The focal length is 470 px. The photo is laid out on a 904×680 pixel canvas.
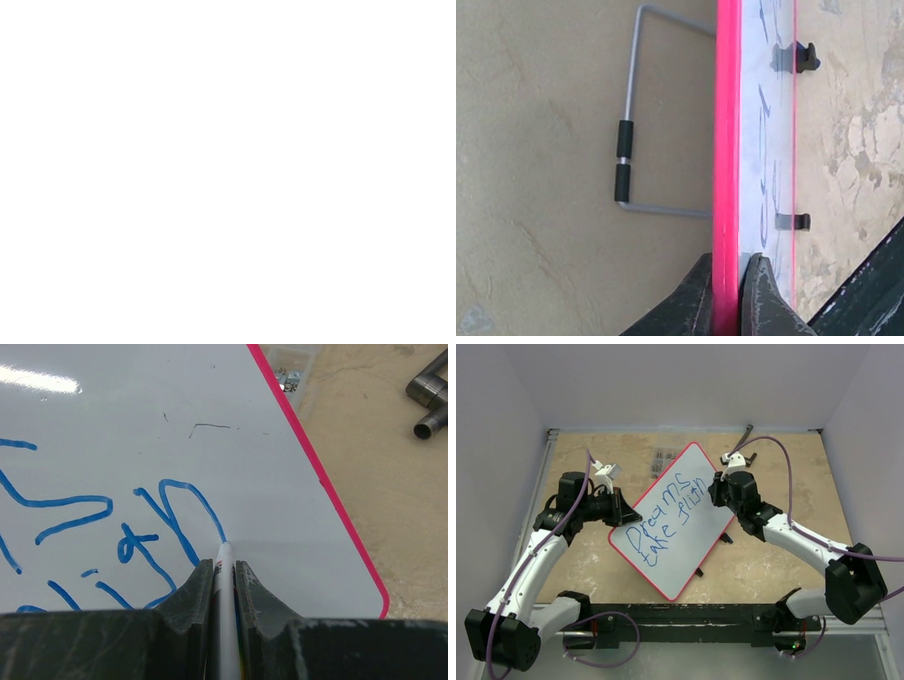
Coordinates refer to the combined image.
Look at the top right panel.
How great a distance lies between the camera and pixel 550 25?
1.092 ft

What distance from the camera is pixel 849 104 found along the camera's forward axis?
471 mm

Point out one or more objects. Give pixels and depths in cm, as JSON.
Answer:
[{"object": "whiteboard", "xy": [728, 87], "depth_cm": 11.2}]

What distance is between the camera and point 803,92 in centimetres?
44.0

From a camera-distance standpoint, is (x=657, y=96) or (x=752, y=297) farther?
(x=657, y=96)

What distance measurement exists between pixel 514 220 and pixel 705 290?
0.734 feet

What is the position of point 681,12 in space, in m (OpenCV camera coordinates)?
(0.003, -0.124, 0.383)

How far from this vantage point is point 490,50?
314mm

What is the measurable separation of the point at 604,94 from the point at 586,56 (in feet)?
0.093

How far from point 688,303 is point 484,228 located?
22.9cm

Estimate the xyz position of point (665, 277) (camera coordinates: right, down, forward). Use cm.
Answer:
(-1.0, 8.3, 35.2)

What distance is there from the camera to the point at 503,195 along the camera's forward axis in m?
0.308

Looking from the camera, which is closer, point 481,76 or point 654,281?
point 481,76

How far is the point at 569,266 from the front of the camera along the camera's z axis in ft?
1.055

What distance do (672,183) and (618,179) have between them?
4.4 centimetres

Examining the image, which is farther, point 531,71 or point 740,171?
point 531,71

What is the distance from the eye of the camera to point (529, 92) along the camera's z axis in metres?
0.322

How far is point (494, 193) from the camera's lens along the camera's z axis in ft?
1.005
